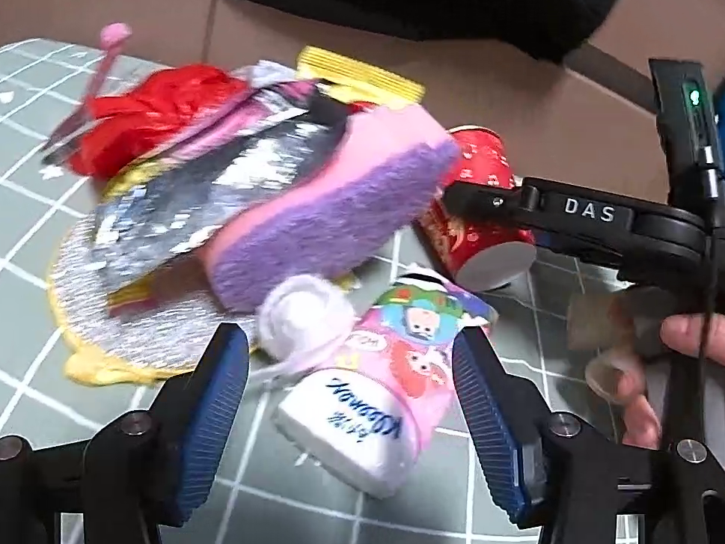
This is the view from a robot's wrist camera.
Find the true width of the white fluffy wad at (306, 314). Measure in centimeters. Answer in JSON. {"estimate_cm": 3.3}
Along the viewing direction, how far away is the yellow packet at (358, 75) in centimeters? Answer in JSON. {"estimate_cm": 22.0}
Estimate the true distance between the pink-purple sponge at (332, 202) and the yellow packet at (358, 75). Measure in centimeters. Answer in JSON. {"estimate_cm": 9.3}
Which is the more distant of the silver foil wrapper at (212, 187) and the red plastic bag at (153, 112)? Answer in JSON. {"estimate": "red plastic bag"}
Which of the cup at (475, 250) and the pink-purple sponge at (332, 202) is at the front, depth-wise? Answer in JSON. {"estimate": "pink-purple sponge"}
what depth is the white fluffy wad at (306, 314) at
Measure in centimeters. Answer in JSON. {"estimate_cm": 15.3}
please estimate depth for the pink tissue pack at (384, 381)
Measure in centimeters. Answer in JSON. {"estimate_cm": 16.8}
